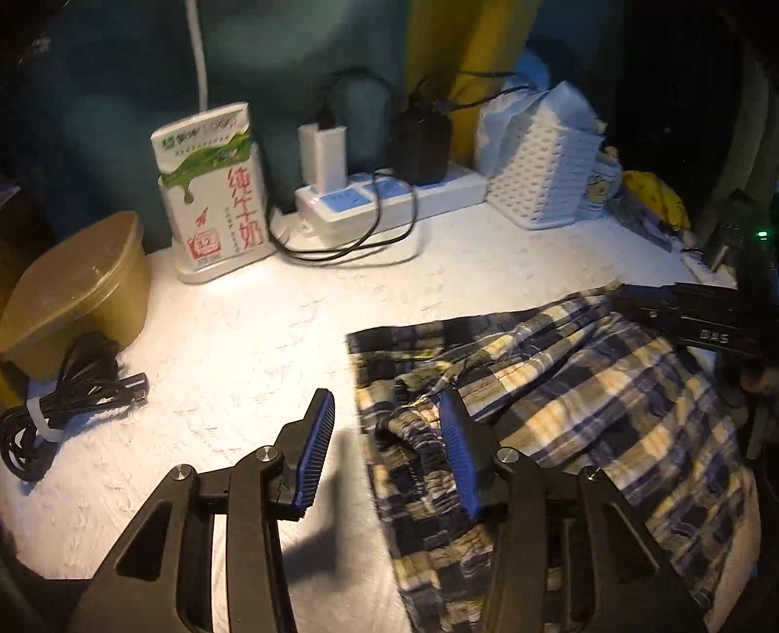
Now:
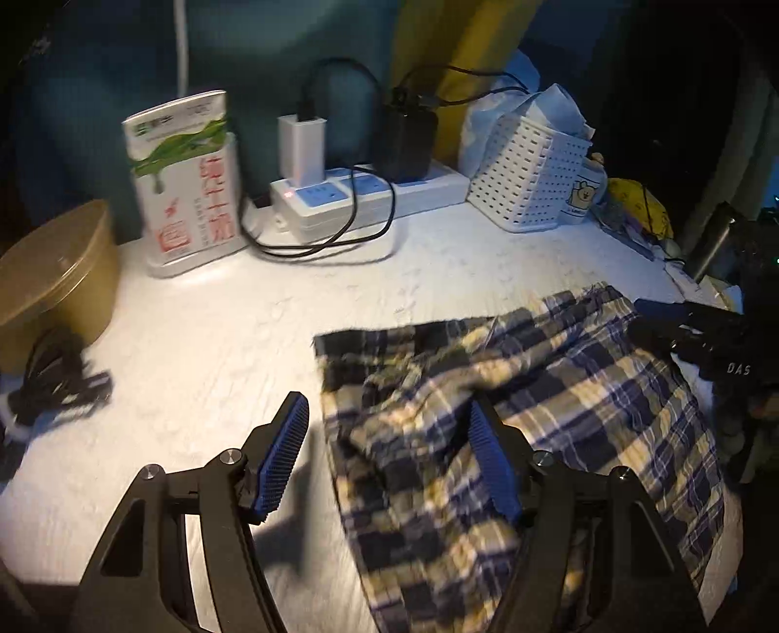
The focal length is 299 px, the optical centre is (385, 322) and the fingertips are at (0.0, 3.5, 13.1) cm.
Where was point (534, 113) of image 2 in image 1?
[545, 112]
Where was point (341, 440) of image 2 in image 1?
[379, 430]
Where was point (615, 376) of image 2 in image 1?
[634, 365]
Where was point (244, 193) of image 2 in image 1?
[271, 201]
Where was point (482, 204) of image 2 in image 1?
[500, 203]
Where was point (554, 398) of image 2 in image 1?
[585, 384]
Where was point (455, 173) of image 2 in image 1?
[473, 173]
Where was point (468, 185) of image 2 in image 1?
[485, 185]
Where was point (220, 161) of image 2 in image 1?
[247, 171]
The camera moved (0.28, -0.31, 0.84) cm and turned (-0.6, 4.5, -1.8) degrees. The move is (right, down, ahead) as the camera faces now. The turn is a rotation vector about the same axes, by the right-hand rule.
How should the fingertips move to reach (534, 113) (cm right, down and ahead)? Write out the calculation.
Match in image 1: (545, 112)
Lens distortion: too large to triangulate
Depth by eye ≈ 18.2 cm
Right of the camera ≈ 12.5 cm
Down from the camera ≈ -17.6 cm
From the fingertips = (right, down, depth) − fingertips = (12.5, -17.6, 18.2) − (0.0, 3.5, 13.1) = (12.5, -21.1, 5.1) cm
If I closed now, would that point be between the fingertips? no
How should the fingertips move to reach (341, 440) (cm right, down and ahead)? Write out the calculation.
Match in image 1: (379, 430)
Lens distortion: too large to triangulate
Depth by eye ≈ 11.5 cm
Right of the camera ≈ -1.8 cm
Down from the camera ≈ 4.8 cm
From the fingertips = (right, down, depth) − fingertips = (-1.8, 4.8, 11.5) − (0.0, 3.5, 13.1) = (-1.8, 1.3, -1.6) cm
If I closed now, would that point be between the fingertips? yes
